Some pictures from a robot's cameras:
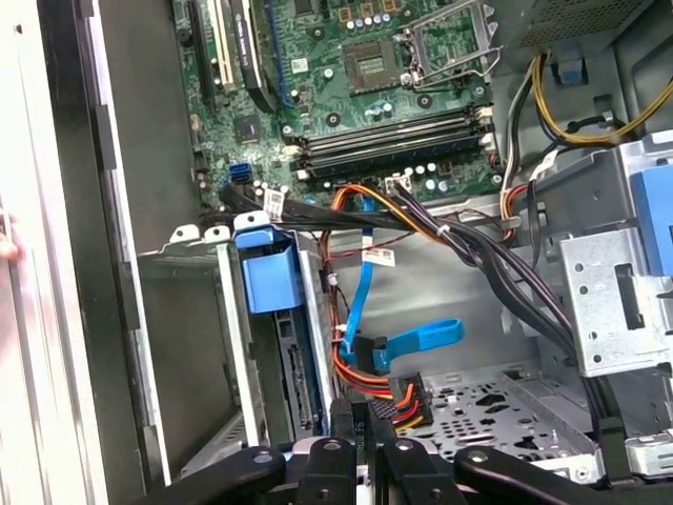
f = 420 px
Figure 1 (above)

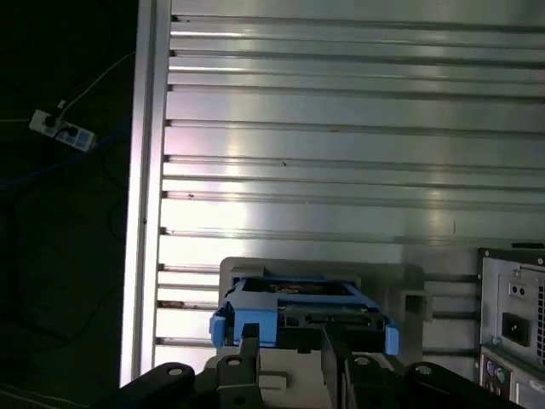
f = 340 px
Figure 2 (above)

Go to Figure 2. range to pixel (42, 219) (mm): 1198
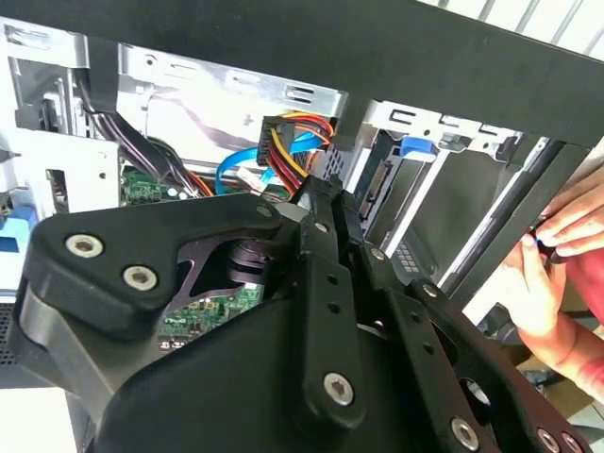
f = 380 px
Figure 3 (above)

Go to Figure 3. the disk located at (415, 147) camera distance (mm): 184
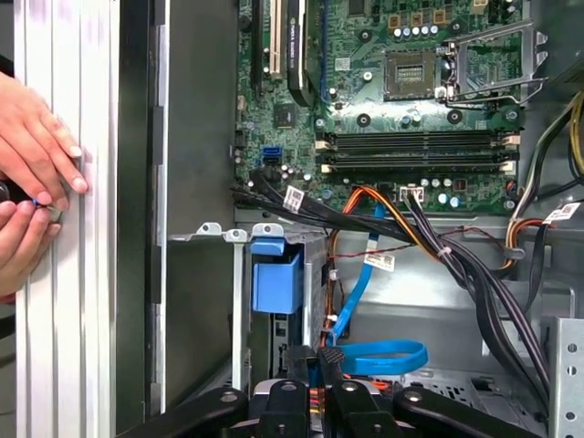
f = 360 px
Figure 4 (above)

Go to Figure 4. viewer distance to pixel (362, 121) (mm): 320
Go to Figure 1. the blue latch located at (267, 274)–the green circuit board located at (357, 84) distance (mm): 212
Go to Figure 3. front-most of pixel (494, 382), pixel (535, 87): pixel (494, 382)
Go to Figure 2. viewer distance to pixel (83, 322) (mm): 1188
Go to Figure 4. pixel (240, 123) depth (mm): 347
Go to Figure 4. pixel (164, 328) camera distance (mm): 200
